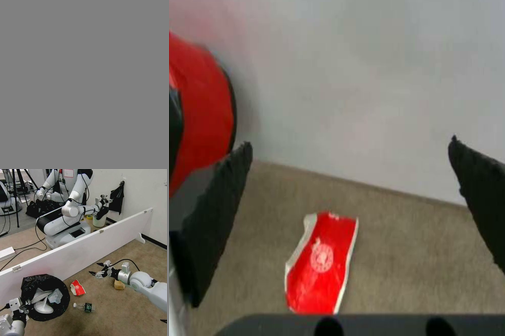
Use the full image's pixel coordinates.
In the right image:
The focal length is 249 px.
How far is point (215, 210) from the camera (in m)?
0.09
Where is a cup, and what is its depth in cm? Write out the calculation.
Pixel: (320, 263)
Opposite edges: (289, 257), (349, 270)
Size in pixels = √((349 - 289)² + (270 - 257)²) = 61 px
Real size ≈ 10.3 cm
Depth = focal length × real size / size in pixels = 249 × 10.3 / 61 = 42.0 cm
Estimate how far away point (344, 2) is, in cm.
31.6
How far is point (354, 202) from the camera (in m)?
0.51
